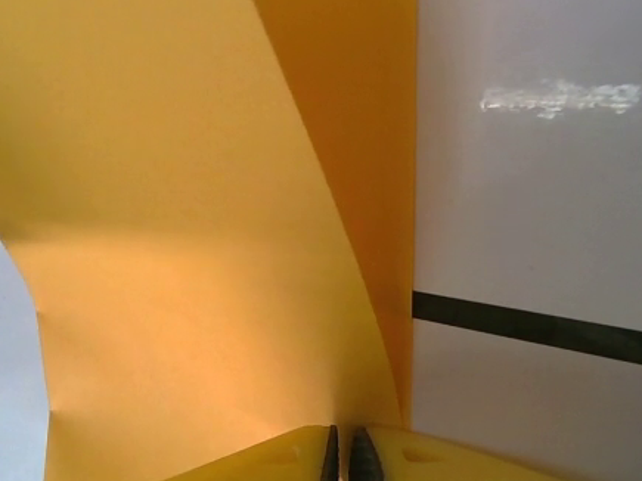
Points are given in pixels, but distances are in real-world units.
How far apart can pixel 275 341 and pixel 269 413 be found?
16mm

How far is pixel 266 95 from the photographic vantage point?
7.7 centimetres

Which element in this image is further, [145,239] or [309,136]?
[145,239]

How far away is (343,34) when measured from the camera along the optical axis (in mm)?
68

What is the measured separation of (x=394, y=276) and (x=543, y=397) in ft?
0.08

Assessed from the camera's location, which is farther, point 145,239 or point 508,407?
point 145,239

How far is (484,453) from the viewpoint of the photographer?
0.257ft

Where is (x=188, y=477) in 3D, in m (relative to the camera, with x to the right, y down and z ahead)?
(-0.016, 0.029, 0.073)

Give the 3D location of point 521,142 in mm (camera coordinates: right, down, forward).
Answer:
(22, -11, 64)

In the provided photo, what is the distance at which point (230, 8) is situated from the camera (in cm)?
7.6

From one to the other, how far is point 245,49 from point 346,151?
19 mm

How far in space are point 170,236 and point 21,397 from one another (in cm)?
10.0

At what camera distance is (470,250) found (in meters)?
0.07

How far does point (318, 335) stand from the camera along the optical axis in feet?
0.28

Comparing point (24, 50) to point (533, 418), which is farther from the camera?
point (24, 50)

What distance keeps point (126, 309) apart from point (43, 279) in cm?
2.9

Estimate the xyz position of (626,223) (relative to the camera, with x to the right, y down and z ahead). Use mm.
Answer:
(32, -2, 60)

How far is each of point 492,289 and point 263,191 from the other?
0.111 ft

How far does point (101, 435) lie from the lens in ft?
0.45

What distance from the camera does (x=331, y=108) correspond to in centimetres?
7.2

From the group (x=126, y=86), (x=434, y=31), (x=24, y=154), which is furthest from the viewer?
(x=24, y=154)

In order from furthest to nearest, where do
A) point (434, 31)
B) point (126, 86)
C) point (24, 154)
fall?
point (24, 154) → point (126, 86) → point (434, 31)

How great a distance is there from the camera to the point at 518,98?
63mm
